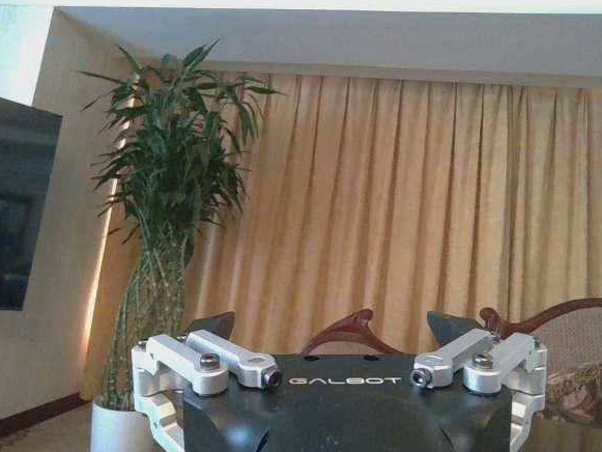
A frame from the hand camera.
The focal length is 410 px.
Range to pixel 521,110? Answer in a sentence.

The camera is 249 centimetres from pixel 521,110.

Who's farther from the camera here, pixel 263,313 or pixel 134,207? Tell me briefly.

Pixel 263,313, I'd say.

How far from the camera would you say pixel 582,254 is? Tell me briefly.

Roughly 229 centimetres.

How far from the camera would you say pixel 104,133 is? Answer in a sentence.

The camera is 264 centimetres from pixel 104,133.

